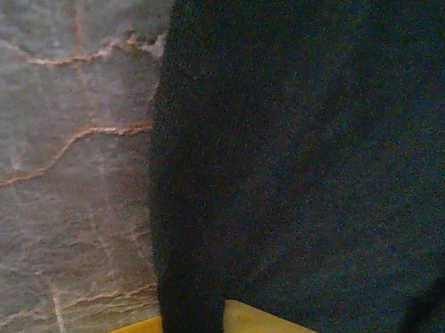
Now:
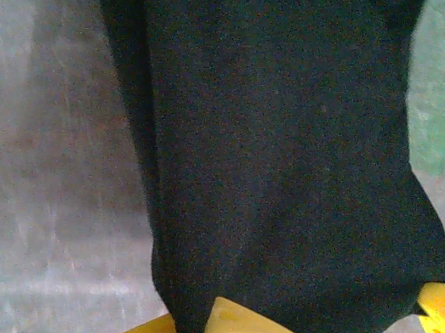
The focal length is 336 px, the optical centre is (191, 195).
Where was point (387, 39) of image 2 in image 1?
out of view
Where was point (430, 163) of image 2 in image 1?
out of view
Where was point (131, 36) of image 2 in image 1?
moved
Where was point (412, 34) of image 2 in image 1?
out of view
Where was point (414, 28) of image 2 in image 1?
out of view
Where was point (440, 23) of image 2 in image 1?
out of view
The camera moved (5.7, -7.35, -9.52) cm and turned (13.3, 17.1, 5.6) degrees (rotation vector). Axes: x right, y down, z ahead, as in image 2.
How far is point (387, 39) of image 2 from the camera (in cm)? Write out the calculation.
In image 1: out of view, so can't triangulate
Depth by eye ≈ 26.6 cm
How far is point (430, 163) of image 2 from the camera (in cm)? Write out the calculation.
In image 1: out of view, so can't triangulate
Depth by eye ≈ 37.4 cm
